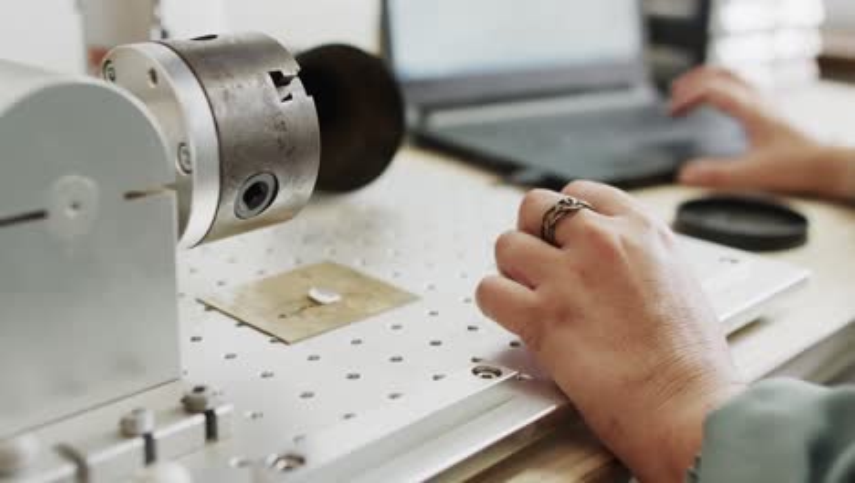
**Actual length of the silver ring, please. Report lengths in inches.**
0.8

**Okay, and how long is the cylindrical metal fixture, in inches?**
2.8

**Length of the brass square plate at (304, 310), in inches?**
3.2

